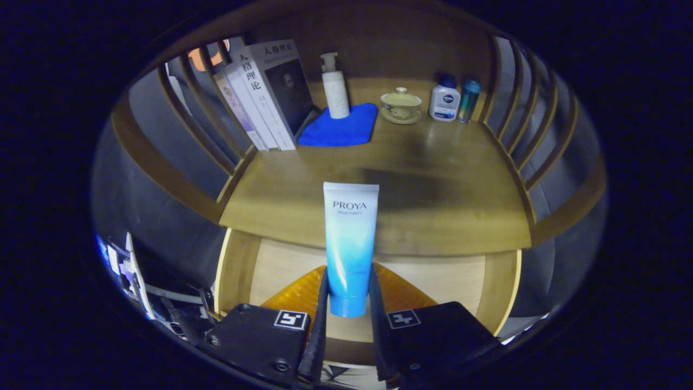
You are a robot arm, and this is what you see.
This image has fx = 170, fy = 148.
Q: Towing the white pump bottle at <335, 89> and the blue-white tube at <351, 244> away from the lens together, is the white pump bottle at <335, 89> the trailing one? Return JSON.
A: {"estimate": "no"}
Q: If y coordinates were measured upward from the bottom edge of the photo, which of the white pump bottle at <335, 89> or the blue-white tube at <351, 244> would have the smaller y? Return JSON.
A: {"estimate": "the blue-white tube"}
